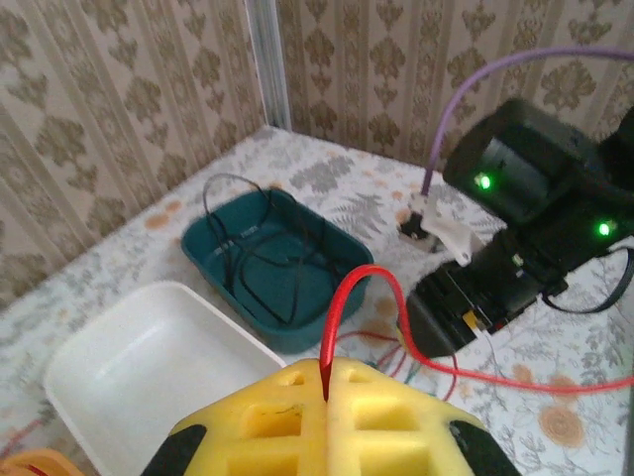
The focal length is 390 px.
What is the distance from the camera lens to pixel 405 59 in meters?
0.65

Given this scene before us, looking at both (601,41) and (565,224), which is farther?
(601,41)

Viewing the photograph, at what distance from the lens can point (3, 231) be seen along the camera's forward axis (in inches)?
19.83

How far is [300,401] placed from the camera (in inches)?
2.83

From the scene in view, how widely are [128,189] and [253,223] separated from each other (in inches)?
9.09

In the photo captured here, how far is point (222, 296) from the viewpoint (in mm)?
444

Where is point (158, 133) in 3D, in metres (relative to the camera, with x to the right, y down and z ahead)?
(-0.275, -0.179, 0.653)

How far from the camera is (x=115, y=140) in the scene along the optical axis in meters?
0.59

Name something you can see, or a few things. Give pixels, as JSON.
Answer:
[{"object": "thin red wire", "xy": [327, 346]}]

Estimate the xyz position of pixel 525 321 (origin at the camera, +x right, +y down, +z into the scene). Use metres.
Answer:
(0.243, 0.098, 0.454)

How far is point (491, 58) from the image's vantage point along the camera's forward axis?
0.57 meters

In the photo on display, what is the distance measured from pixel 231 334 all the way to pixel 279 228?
0.703 feet

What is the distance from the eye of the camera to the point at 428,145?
2.386ft

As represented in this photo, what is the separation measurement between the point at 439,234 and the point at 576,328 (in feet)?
0.81

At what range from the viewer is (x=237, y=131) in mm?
808

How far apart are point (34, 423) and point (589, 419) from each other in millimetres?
568

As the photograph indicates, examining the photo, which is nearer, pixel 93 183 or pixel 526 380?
pixel 526 380

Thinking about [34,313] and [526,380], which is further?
[34,313]
